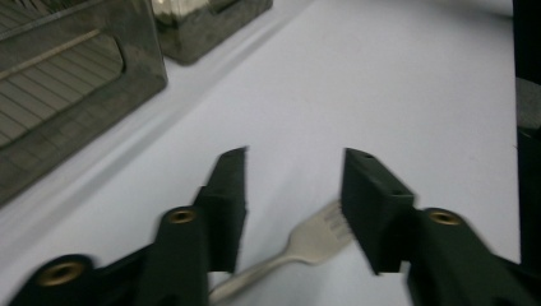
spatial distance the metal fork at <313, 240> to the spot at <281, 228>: 1.9 cm
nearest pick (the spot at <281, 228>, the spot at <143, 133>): the spot at <281, 228>
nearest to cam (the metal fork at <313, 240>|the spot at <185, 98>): the metal fork at <313, 240>
